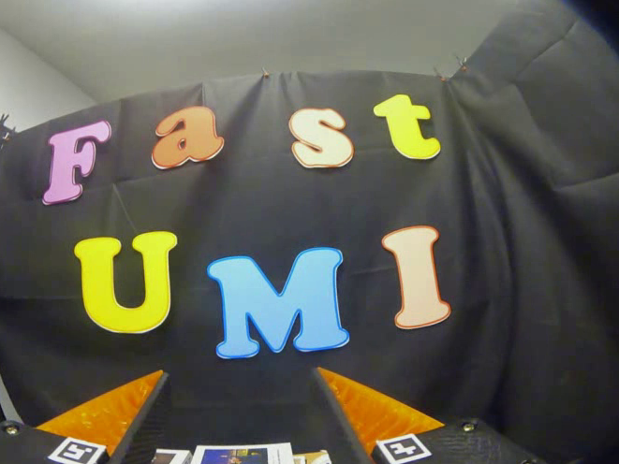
Identify the one closer to the camera: the point at x=462, y=158 or the point at x=191, y=60.
point at x=462, y=158
Can you see whether the point at x=284, y=36 or the point at x=330, y=188 is farther from the camera?
point at x=284, y=36
Say the depth of the point at x=369, y=99. In mm, please. Digits only.
1079
What's the straight distance from the point at x=263, y=389 over to the point at x=284, y=36 (mm)? Digits only.
2455
